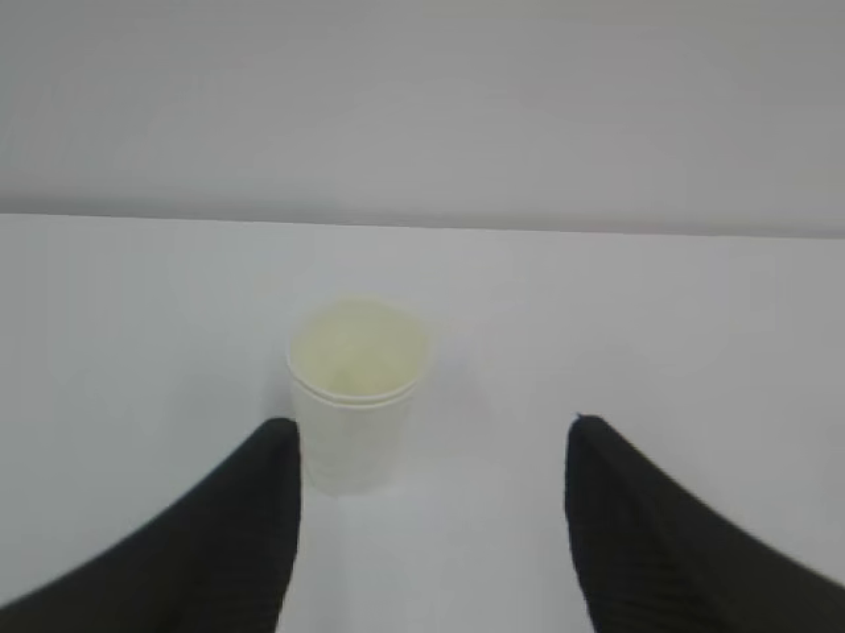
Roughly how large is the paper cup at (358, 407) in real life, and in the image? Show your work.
Real size ≈ 10.0 cm
Opposite edges: (358, 300), (358, 492)
Size in the image = 492 − 300 = 192 px
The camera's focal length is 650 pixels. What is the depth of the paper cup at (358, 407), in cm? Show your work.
Depth = focal length × real size / size in the image = 650 × 10.0 / 192 = 33.9 cm
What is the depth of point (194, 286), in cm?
45.9
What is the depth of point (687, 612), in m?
0.073
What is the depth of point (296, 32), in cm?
45.1
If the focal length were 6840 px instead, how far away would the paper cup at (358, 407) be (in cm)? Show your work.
Depth = focal length × real size / size in the image = 6840 × 10.0 / 192 = 356.2 cm
